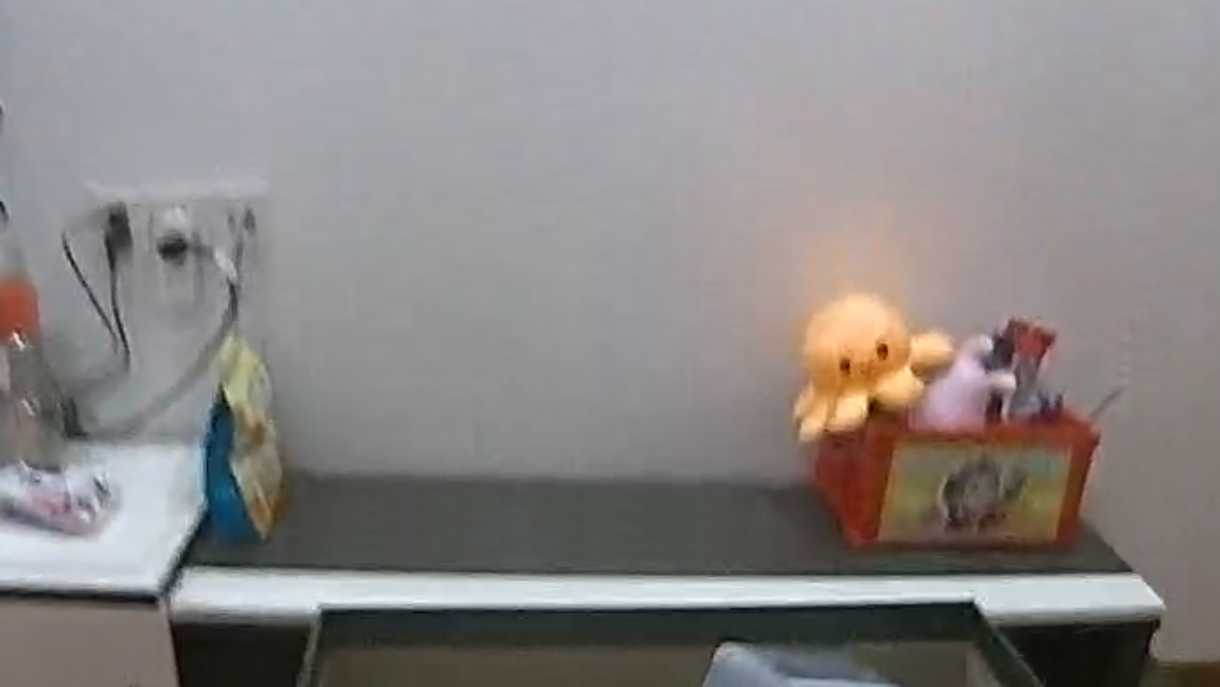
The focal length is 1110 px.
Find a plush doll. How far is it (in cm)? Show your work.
Location: (863, 360)
Opposite edges: (801, 344), (908, 408)
Span in the image = √((908 − 801)² + (408 − 344)²) = 125 px
Physical span ≈ 14.8 cm
Distance from the camera = focal length × physical span / span in the image = 1110 × 14.8 / 125 = 131.4 cm
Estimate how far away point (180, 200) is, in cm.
131.1
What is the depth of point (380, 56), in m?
1.251
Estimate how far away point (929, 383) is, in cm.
123.9
